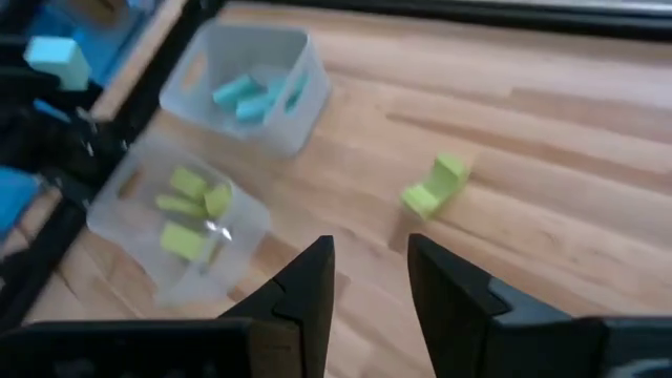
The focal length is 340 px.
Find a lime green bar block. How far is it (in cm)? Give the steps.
Location: (183, 242)
Edges: (176, 255), (187, 228)
Apparent size = sqrt((187 - 176)^2 + (255 - 228)^2) = 29 px
Physical size: about 3.3 cm
Distance = focal length * physical size / apparent size = 340 * 3.3 / 29 = 38.7 cm
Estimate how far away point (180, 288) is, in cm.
32.8
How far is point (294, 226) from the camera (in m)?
0.396
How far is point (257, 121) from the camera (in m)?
0.476
